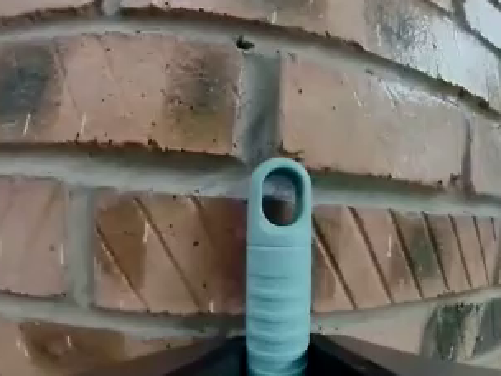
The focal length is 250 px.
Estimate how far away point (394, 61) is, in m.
0.112
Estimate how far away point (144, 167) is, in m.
0.087
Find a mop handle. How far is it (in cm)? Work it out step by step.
Location: (276, 251)
Edges: (247, 292), (311, 294)
Span in the image = √((311 - 247)² + (294 - 292)²) = 64 px
Real span ≈ 2.5 cm
Distance = focal length · real span / span in the image = 250 · 2.5 / 64 = 9.8 cm
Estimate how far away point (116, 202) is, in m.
0.085
